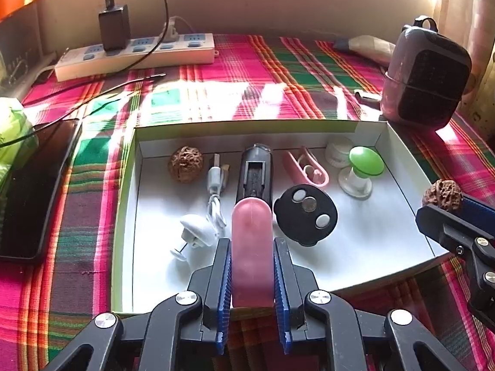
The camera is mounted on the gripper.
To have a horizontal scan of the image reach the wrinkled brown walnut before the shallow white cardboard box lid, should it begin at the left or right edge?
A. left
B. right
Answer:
A.
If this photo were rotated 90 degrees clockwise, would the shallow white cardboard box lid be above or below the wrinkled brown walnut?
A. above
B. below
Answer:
B.
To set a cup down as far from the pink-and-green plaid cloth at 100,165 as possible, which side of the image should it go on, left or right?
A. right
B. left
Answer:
A.
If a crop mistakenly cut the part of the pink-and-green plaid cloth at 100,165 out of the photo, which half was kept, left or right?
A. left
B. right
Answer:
B.
